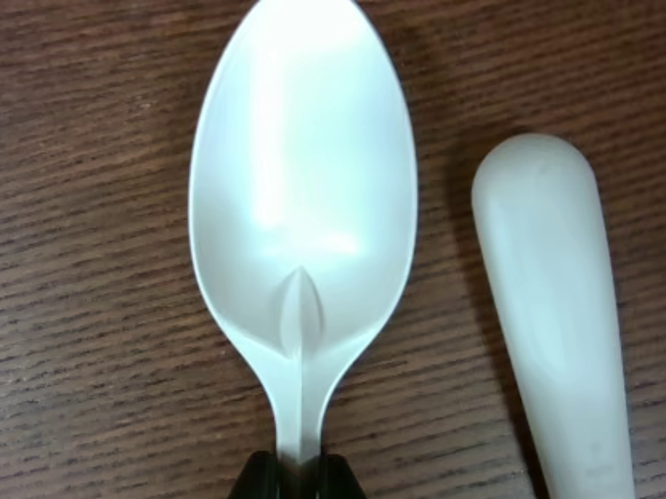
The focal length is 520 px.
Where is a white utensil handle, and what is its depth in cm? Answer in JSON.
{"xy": [535, 186], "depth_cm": 9.0}
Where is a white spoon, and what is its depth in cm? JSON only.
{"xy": [304, 158], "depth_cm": 8.9}
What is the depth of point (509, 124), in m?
0.100
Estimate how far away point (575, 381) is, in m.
0.094
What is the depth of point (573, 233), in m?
0.090
